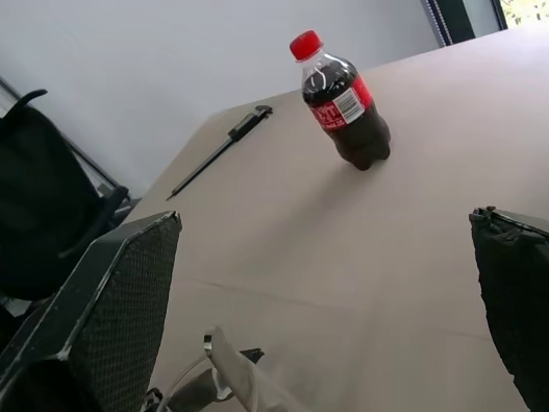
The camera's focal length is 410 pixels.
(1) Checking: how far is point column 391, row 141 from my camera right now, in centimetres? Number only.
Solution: 45.0
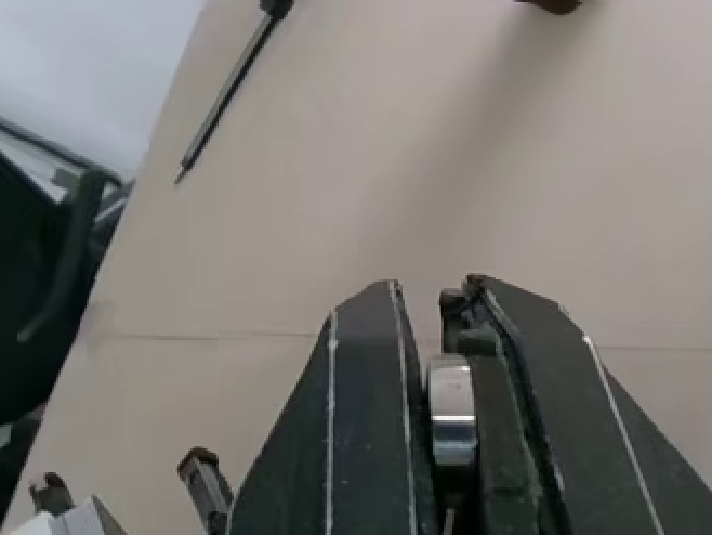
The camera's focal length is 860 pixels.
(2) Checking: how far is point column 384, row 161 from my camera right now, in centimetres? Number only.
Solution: 45.6
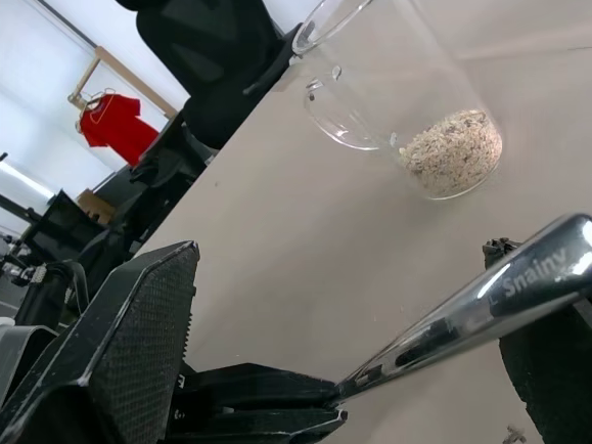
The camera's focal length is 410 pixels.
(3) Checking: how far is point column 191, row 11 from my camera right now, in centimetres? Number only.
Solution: 99.9
